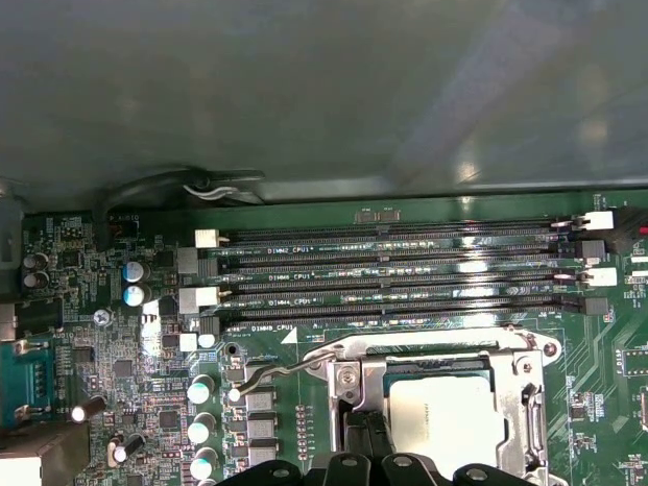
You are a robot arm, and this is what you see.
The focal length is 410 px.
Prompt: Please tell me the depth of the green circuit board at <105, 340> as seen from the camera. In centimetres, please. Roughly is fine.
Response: 16

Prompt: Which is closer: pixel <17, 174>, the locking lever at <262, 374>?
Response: pixel <17, 174>

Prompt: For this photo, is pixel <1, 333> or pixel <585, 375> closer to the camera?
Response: pixel <1, 333>

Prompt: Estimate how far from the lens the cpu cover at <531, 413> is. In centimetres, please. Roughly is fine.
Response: 16

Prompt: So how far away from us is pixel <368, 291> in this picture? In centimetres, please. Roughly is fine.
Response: 16

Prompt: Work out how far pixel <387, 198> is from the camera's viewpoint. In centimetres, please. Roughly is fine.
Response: 16

